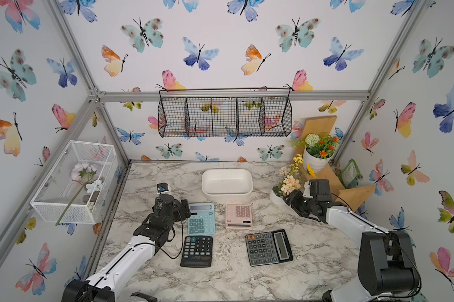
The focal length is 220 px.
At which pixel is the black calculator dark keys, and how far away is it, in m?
(196, 251), 0.882 m
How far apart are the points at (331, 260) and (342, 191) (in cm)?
28.6
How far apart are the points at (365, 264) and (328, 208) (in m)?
0.20
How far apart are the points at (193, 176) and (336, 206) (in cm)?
71.3
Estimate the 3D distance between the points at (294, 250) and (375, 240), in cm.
46.7
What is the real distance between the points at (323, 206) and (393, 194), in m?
0.39
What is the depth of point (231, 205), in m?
1.05
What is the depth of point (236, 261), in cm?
88.1
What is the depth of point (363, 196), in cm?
87.5
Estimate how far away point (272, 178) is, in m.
1.16
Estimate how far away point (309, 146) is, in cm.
103.2
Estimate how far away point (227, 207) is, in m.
1.03
